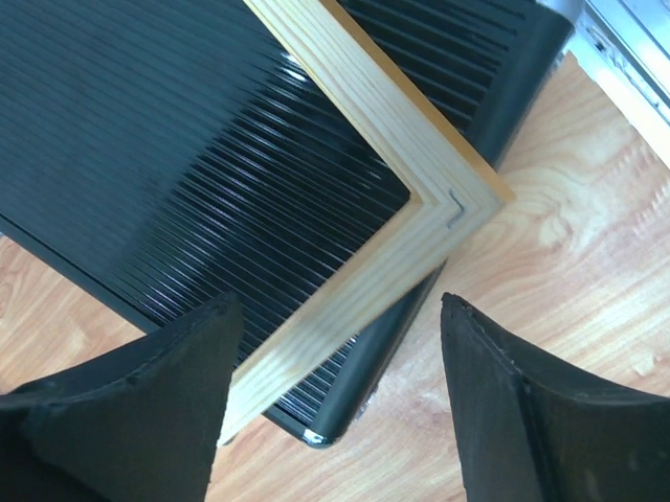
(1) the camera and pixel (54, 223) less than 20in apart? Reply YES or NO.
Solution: YES
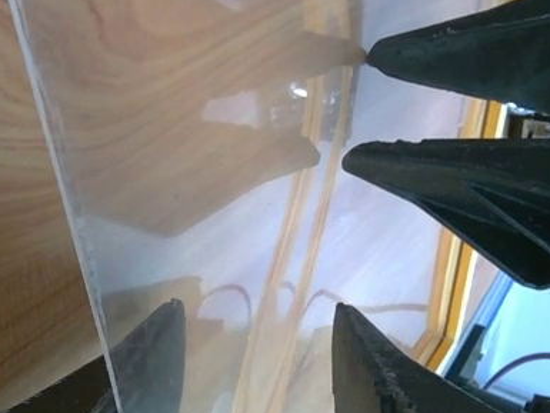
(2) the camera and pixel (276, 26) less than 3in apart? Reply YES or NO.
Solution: NO
